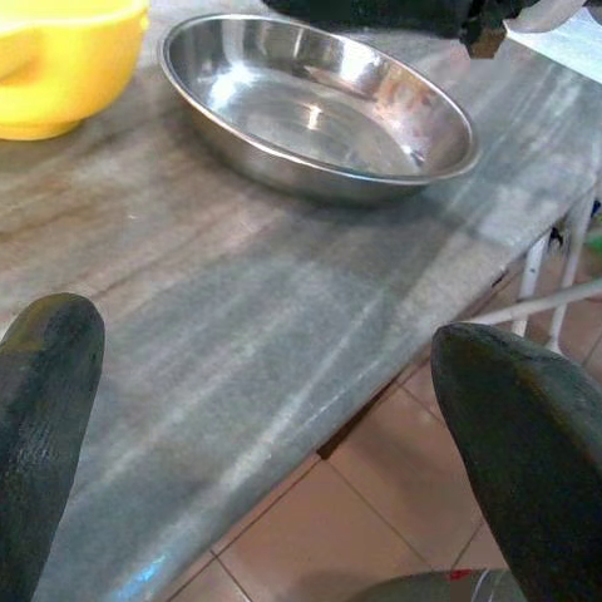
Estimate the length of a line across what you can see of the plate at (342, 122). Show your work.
Real span ~ 14.5 cm
Endpoints: (162, 66), (475, 164)
Span in the image = sqrt((475 - 162)**2 + (164 - 66)**2) = 328 px
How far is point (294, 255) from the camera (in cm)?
20.3
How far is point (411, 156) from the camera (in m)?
0.275
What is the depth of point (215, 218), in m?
0.205
